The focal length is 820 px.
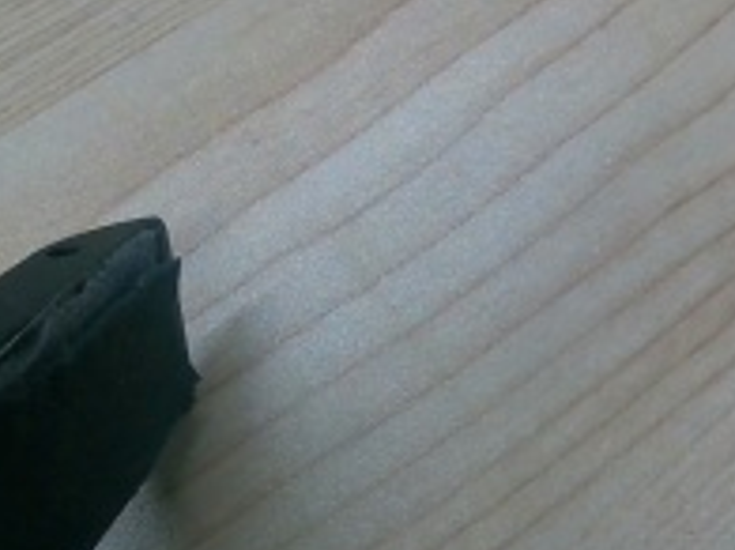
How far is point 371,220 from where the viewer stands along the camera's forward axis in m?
0.106

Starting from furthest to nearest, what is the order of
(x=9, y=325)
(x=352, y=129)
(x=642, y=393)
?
1. (x=352, y=129)
2. (x=642, y=393)
3. (x=9, y=325)

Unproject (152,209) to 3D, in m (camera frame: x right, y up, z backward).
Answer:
(-0.027, 0.009, -0.113)

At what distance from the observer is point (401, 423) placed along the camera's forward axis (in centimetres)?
9.6

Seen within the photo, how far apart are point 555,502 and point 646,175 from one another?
0.142ft

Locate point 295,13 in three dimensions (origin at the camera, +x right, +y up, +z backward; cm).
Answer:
(-1.0, 3.8, -12.0)

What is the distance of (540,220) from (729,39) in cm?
3.9

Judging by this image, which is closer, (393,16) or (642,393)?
(642,393)

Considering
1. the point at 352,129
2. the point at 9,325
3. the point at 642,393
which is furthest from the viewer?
the point at 352,129

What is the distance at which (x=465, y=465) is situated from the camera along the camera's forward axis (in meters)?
0.093

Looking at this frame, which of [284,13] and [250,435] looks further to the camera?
[284,13]

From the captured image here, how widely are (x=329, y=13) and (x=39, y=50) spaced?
41 mm

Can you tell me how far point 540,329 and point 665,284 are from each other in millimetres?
16

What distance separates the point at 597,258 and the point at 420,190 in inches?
0.96

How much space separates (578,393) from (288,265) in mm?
39

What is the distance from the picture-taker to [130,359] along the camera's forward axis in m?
0.080

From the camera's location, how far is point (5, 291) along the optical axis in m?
0.076

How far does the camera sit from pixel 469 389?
96 millimetres

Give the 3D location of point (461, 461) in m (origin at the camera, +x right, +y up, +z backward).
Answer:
(0.011, -0.021, -0.093)

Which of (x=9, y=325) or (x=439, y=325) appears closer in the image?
(x=9, y=325)

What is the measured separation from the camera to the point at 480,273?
10.1 centimetres

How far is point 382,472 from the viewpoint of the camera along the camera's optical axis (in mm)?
94

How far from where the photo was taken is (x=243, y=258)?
10.7 cm
